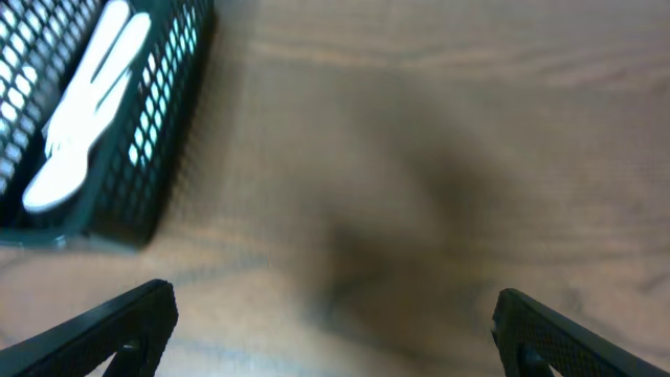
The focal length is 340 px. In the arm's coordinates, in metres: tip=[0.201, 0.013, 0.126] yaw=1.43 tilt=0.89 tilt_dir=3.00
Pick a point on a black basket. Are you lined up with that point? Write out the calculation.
Black basket: pixel (110, 214)
Spot straight below the gripper: (334, 336)
Error right in the image ~ -0.123 m
Error up in the image ~ 0.058 m
Image right, in the arm's axes = (cos(yaw), sin(yaw)) = (cos(1.43), sin(1.43)) = (0.140, 0.990)
Image up, in the arm's axes = (-sin(yaw), cos(yaw)) = (-0.990, 0.140)
Move = error right * image right + error up * image up = -0.123 * (0.140, 0.990) + 0.058 * (-0.990, 0.140) = (-0.075, -0.114) m
New position = tip + move = (0.201, 0.013) + (-0.075, -0.114) = (0.126, -0.101) m
Length of the move = sqrt((-0.075)**2 + (-0.114)**2) = 0.136 m
Lined up (within 0.02 m)? 0.136 >= 0.02, so no
